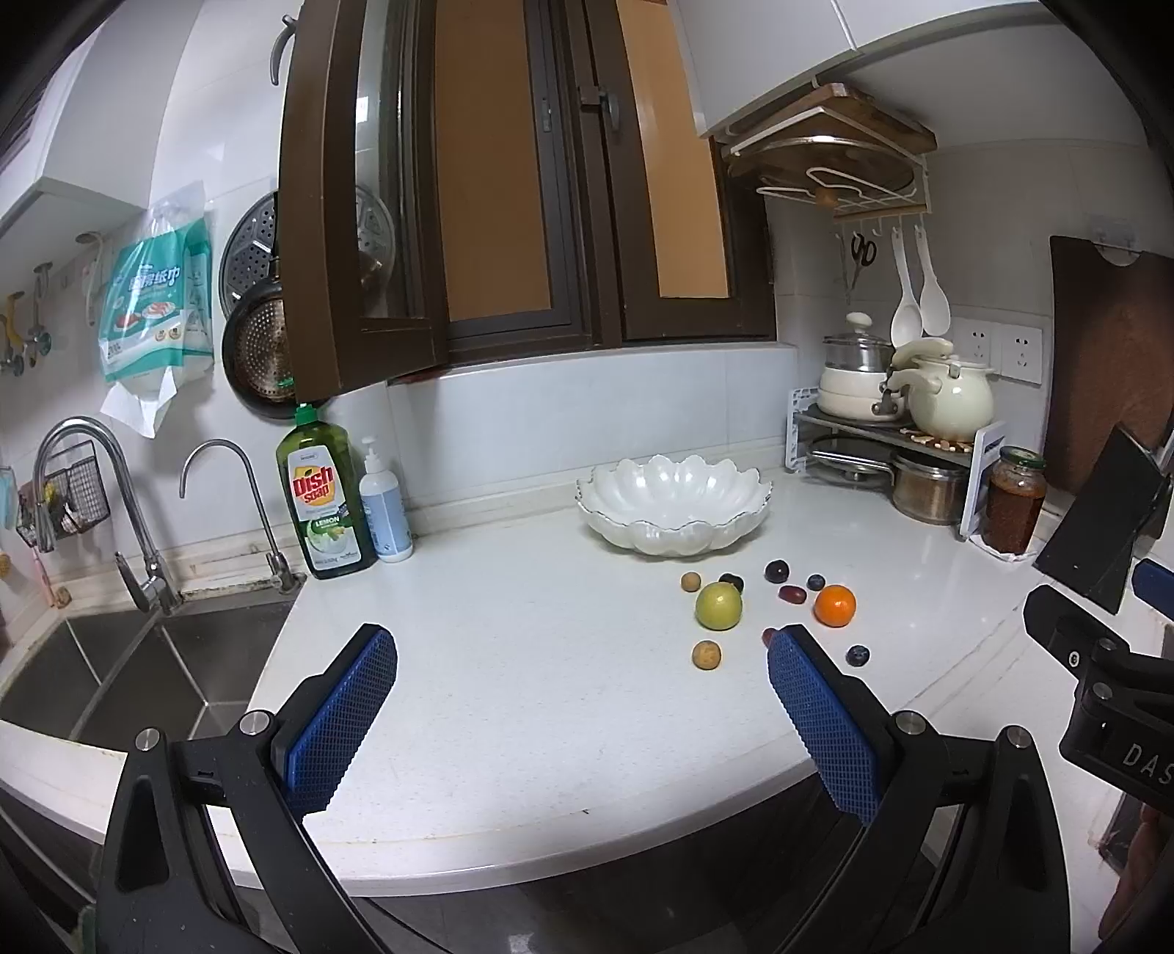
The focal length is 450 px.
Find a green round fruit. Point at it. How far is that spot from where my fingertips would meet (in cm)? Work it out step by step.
Where the fingertips would meet: at (581, 616), depth: about 13.1 cm
Green round fruit: at (719, 601), depth: about 41.9 cm
Ahead = object depth - fingertip depth = 41.9 - 13.1 = 28.8 cm
Right of the fingertips: about 13.4 cm
Down from the fingertips: about 6.6 cm
Distance = sqrt(ahead^2 + right^2 + down^2) = sqrt(28.8^2 + 13.4^2 + 6.6^2) = 32.4 cm
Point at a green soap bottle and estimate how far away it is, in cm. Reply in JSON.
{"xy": [315, 468], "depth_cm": 54.1}
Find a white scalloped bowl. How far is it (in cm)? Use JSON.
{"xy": [662, 508], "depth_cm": 71.3}
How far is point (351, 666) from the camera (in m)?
0.087
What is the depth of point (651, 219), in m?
0.721
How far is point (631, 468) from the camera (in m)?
0.749
